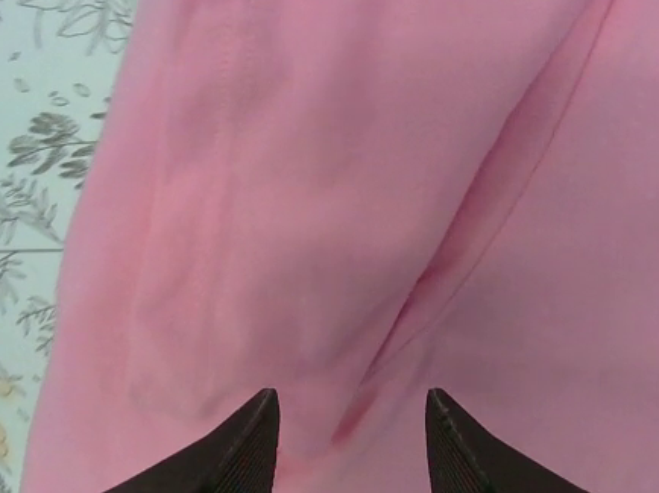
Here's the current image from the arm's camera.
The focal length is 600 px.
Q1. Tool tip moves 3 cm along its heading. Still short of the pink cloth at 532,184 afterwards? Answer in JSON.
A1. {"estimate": true}

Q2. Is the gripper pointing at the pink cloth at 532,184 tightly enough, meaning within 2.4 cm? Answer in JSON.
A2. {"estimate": false}

